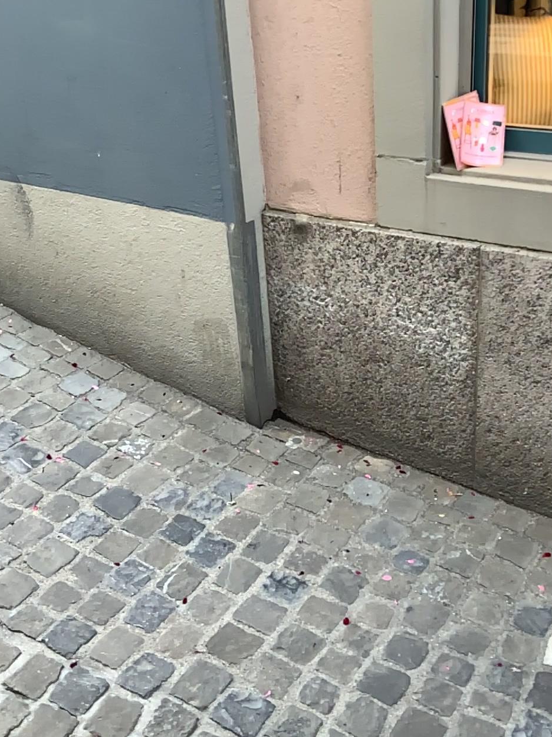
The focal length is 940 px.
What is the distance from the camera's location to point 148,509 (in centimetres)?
236

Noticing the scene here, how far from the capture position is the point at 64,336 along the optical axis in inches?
119

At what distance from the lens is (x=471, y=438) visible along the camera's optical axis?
234 centimetres

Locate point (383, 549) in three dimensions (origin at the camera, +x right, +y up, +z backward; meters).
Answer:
(0.25, -0.43, -2.23)

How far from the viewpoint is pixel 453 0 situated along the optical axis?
1.99 m

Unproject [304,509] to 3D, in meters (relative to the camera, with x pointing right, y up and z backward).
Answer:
(0.07, -0.35, -2.36)

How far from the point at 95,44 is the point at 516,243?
1.19 meters

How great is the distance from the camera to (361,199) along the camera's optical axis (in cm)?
228

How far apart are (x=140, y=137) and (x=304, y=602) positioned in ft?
4.13

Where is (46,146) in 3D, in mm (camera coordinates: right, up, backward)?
(-652, 633, -2704)

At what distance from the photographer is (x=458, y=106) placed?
206cm

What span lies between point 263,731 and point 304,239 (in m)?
1.19

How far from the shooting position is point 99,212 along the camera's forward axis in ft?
8.80

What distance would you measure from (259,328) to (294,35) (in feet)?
2.55

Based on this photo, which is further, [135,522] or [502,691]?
[135,522]

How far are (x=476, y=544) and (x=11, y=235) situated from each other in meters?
1.72

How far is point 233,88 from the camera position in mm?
2233

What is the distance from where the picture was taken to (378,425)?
250 cm

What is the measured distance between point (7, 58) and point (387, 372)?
1375mm
